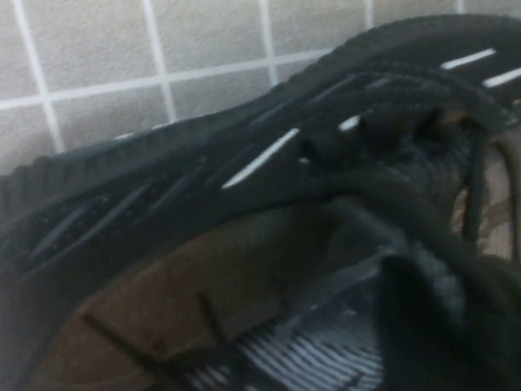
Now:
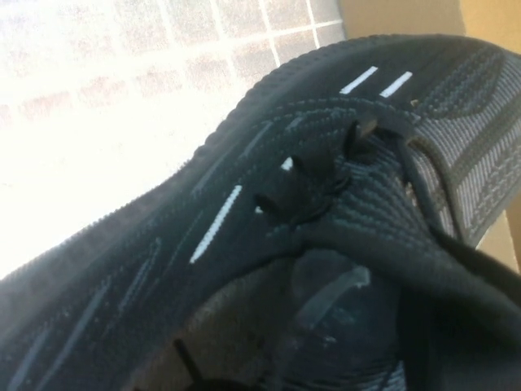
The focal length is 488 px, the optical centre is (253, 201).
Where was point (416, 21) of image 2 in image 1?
out of view
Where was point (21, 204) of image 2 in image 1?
out of view
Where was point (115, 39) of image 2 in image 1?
out of view
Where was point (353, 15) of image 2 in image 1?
out of view
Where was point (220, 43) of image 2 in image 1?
out of view
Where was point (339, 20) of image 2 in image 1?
out of view
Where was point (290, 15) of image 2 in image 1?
out of view
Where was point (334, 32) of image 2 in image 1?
out of view
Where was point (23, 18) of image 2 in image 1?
out of view
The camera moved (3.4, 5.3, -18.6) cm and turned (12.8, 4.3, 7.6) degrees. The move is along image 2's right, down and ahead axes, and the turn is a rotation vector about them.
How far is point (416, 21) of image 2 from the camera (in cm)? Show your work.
Match in image 1: out of view, so can't triangulate
Estimated depth ~ 33.1 cm
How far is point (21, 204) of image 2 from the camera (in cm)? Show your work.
Match in image 1: out of view, so can't triangulate
Estimated depth ~ 33.1 cm
